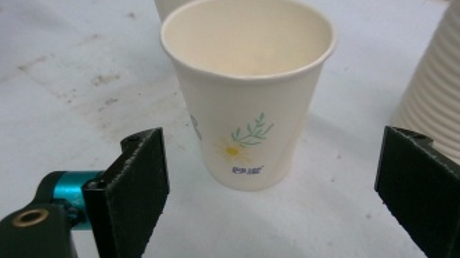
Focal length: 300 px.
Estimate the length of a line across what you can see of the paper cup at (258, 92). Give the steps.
Real size ≈ 6.2 cm
Endpoints: (173, 61), (307, 110)
Apparent size = √((307 - 173)² + (110 - 61)²) = 143 px
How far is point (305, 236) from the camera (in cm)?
15.0
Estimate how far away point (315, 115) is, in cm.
20.9
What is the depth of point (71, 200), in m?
0.075
